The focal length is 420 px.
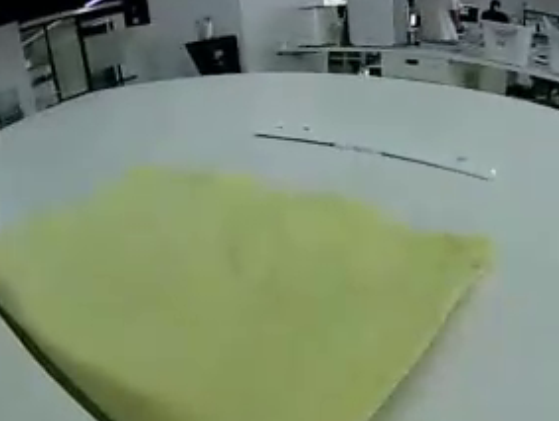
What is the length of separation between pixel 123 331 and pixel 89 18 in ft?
21.21

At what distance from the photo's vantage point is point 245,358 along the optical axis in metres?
0.16

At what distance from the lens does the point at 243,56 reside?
2.68 metres

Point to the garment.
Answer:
[232,307]

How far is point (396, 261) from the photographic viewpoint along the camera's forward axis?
0.22m

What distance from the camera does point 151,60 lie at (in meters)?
3.11

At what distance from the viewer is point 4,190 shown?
51.4 cm

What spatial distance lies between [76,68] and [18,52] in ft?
3.07

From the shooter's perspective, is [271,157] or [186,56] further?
[186,56]

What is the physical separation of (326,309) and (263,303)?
0.099 ft

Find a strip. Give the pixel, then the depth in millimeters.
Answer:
(384, 155), 436 millimeters

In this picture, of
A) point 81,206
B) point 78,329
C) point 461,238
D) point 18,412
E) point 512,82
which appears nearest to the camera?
point 18,412

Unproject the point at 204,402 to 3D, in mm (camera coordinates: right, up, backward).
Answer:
(-28, -70, -141)

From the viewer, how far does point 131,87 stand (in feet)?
4.81

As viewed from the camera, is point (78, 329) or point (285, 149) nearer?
point (78, 329)

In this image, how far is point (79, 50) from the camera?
5.32 metres

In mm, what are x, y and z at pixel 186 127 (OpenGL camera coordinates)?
(-141, 134, -635)

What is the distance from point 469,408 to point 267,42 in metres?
2.93

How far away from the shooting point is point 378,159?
42.3 cm
